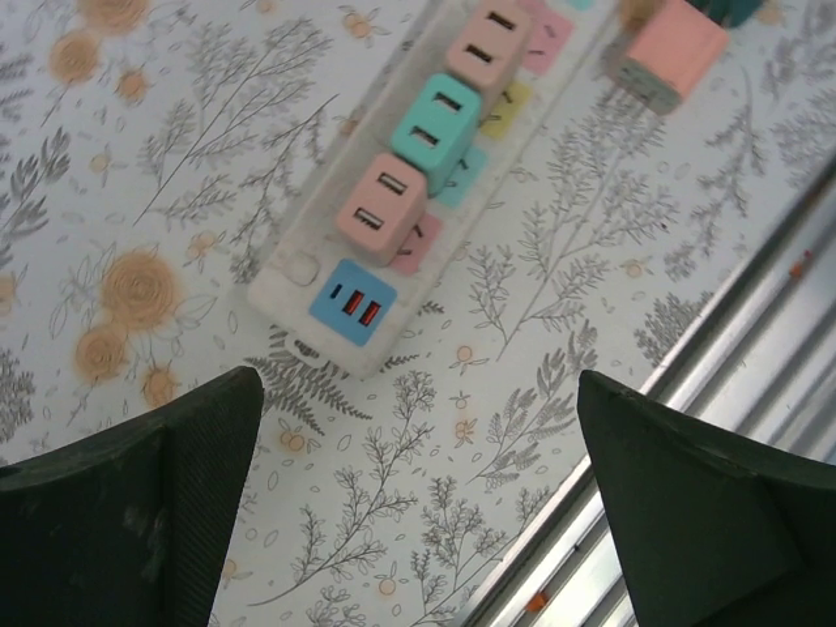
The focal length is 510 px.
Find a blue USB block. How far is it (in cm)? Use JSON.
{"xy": [436, 131], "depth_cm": 21.6}
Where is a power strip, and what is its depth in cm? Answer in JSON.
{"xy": [311, 251], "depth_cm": 26.0}
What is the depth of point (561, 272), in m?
0.29
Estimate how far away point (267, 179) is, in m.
0.29
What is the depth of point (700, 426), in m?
0.10
